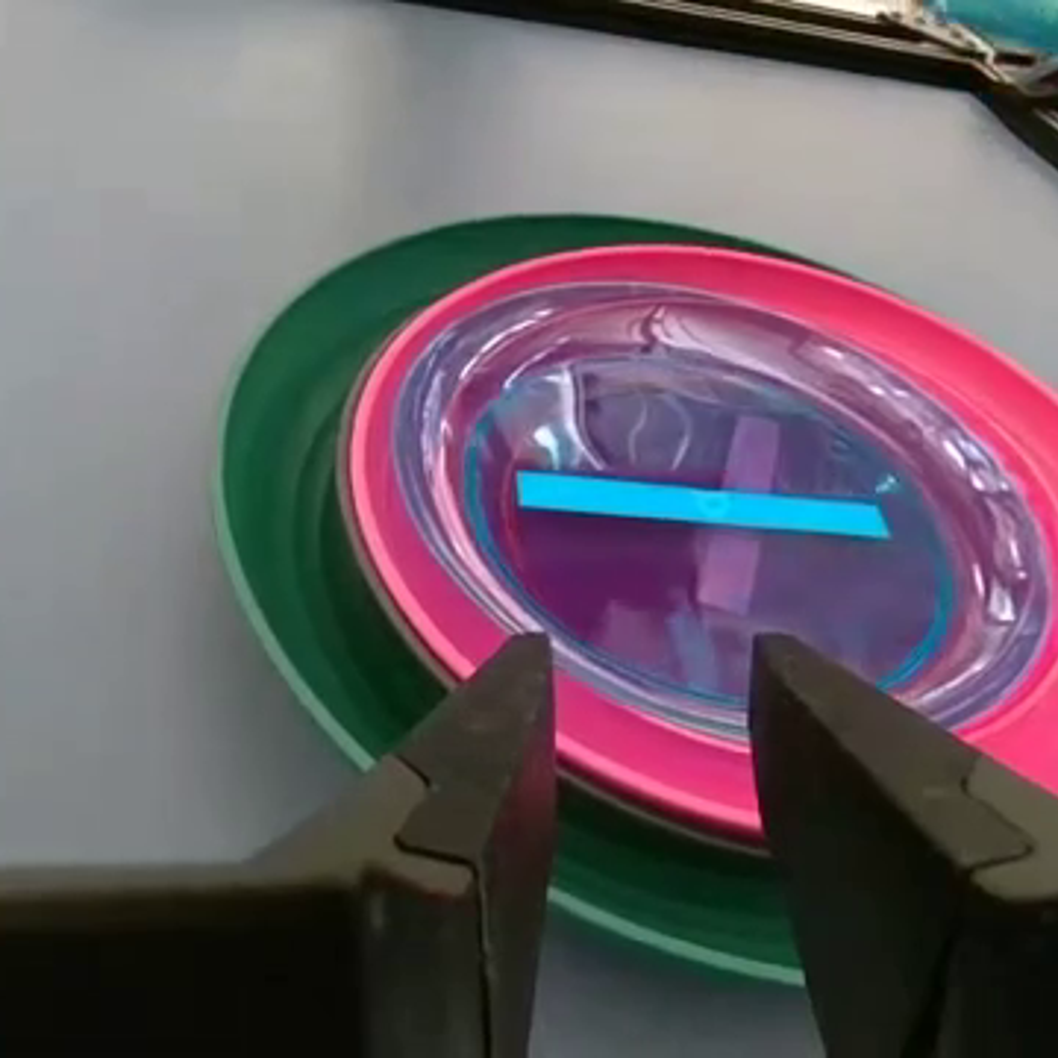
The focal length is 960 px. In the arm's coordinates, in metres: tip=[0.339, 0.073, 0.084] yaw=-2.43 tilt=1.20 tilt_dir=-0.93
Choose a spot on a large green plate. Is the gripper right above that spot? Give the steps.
Large green plate: pixel (292, 383)
Going straight down, the gripper lands at: (584, 918)
Error right in the picture ≈ -0.069 m
Error up in the picture ≈ 0.122 m
Picture right, in the arm's axes = (cos(yaw), sin(yaw)) = (cos(-2.43), sin(-2.43)) = (-0.757, -0.653)
Picture up, in the arm's axes = (-sin(yaw), cos(yaw)) = (0.653, -0.757)
Move = error right × picture right + error up × picture up = -0.069 × (-0.757, -0.653) + 0.122 × (0.653, -0.757) = (0.132, -0.047) m
New position = tip + move = (0.339, 0.073) + (0.132, -0.047) = (0.471, 0.026) m
Length of the move = √(0.132² + (-0.047)²) = 0.140 m
Lined up (within 0.02 m)? 0.140 ≥ 0.02, so no
